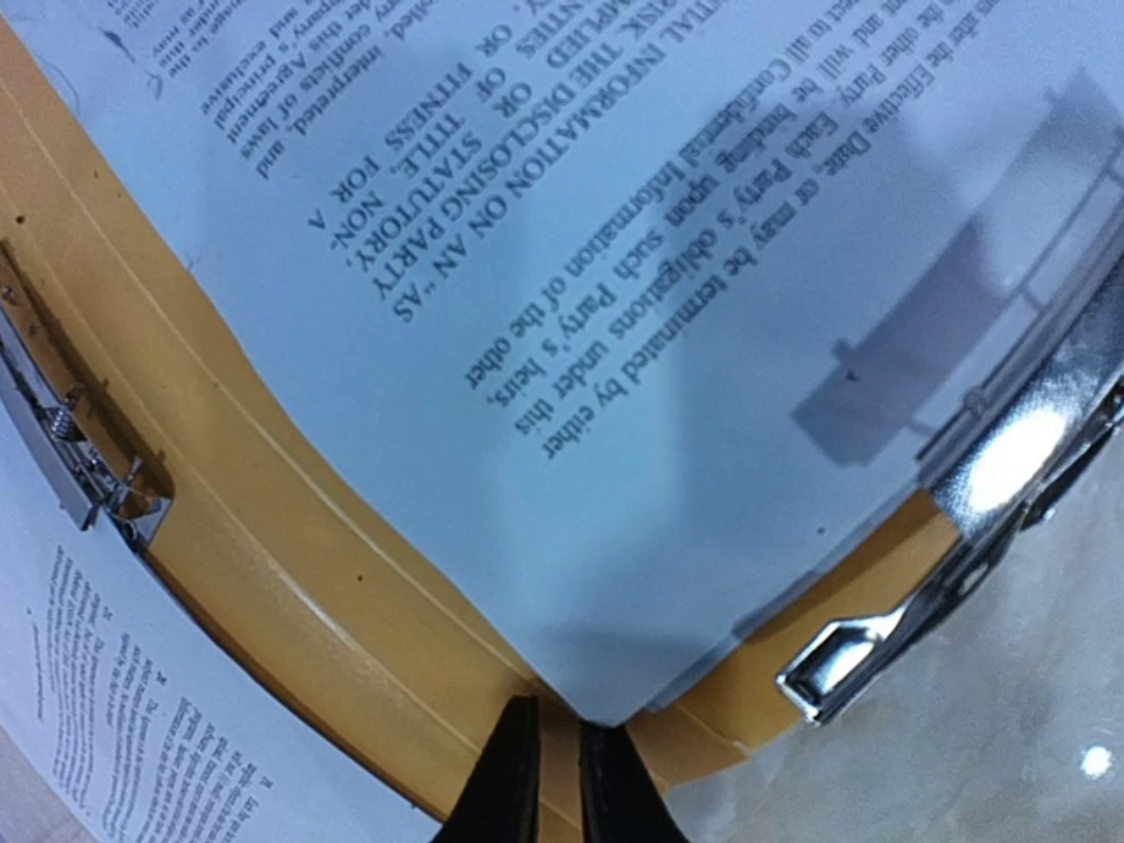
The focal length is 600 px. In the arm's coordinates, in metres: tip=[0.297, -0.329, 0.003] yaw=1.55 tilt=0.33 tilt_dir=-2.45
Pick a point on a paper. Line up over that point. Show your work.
Paper: at (622, 288)
Going straight down, the gripper lands at: (559, 721)
Gap right in the picture ≈ 0.010 m
Gap up in the picture ≈ 0.070 m
Picture right, in the arm's axes = (cos(yaw), sin(yaw)) = (cos(1.55), sin(1.55)) = (0.021, 1.000)
Picture up, in the arm's axes = (-sin(yaw), cos(yaw)) = (-1.000, 0.021)
Move = gap right * picture right + gap up * picture up = 0.010 * (0.021, 1.000) + 0.070 * (-1.000, 0.021) = (-0.070, 0.011) m
New position = tip + move = (0.297, -0.329) + (-0.070, 0.011) = (0.227, -0.318) m
Length of the move = sqrt((-0.070)^2 + 0.011^2) = 0.071 m
Lined up before moving (within 0.02 m)? 0.071 >= 0.02, so no
